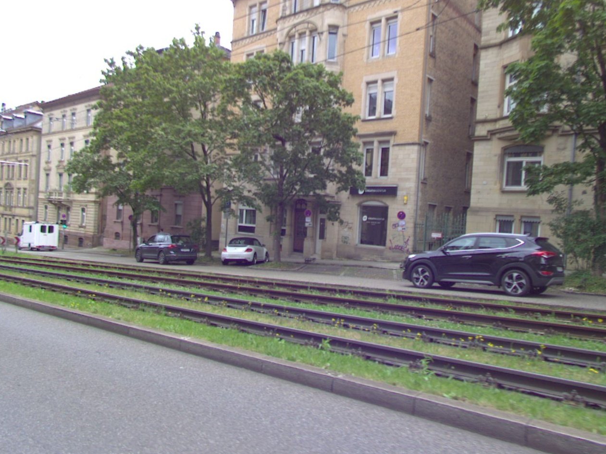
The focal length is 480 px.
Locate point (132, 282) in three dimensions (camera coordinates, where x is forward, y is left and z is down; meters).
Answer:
(12.57, 4.49, 1.43)

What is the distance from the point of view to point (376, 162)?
31390 millimetres

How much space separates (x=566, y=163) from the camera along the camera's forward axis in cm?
1656

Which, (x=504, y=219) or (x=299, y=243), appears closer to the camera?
(x=504, y=219)

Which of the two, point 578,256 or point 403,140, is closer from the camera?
point 578,256

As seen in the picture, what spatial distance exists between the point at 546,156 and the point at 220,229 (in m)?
25.0

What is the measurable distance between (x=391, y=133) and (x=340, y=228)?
19.6 ft

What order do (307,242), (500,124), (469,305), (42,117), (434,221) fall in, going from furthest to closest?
1. (42,117)
2. (307,242)
3. (434,221)
4. (500,124)
5. (469,305)

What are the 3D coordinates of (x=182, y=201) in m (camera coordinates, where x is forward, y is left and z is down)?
(38.43, 9.68, -1.98)

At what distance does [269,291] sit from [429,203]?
17247 mm

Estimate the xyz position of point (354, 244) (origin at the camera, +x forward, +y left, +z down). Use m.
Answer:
(27.48, -2.98, 0.94)

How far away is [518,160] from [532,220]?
282 cm

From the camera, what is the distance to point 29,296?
369 inches

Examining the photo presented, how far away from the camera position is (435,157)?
2655 centimetres

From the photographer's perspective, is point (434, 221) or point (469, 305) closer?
point (469, 305)

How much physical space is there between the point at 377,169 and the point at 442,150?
3.97 meters

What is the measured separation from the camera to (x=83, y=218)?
50.4 meters

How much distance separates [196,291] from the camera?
10.6 m

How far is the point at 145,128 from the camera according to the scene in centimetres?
2704

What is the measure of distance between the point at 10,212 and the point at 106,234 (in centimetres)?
2701

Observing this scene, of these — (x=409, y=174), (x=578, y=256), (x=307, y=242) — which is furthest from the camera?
(x=307, y=242)

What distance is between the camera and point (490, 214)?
22411 millimetres

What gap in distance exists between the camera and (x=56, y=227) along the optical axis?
145 ft
